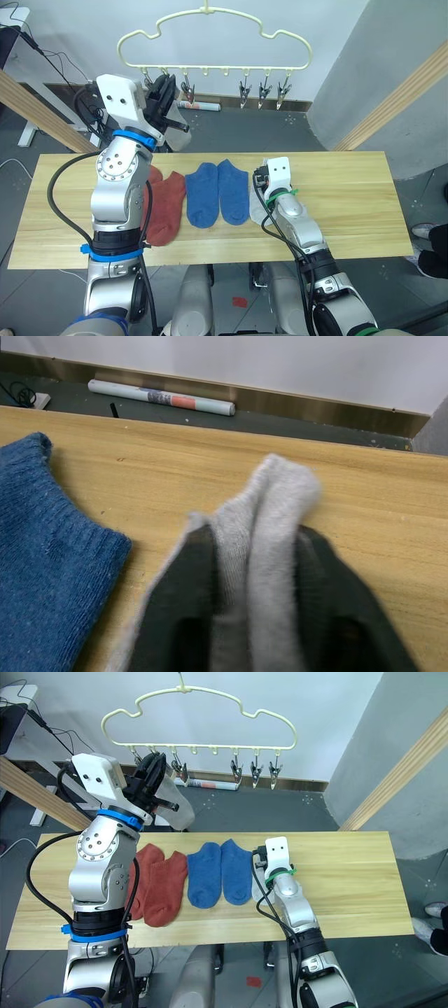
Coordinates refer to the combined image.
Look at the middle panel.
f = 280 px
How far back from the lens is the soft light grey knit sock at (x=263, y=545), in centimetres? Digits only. 8.9
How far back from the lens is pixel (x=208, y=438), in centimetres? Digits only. 15.2
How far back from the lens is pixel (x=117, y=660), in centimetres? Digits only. 9.1
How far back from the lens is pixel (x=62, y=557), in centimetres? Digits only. 10.8
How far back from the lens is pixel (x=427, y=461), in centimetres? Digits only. 13.9
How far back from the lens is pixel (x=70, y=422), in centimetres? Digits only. 16.3
